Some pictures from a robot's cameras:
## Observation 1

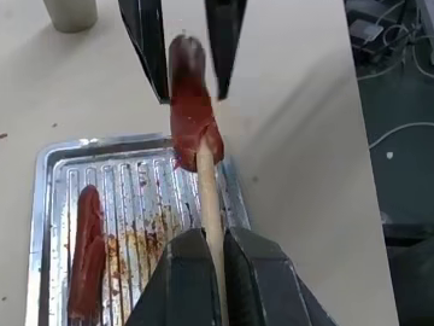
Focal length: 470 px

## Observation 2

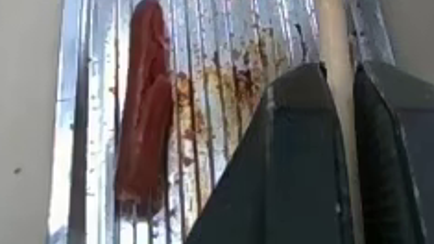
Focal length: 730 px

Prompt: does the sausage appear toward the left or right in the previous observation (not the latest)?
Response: left

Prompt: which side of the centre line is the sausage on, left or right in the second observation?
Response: left

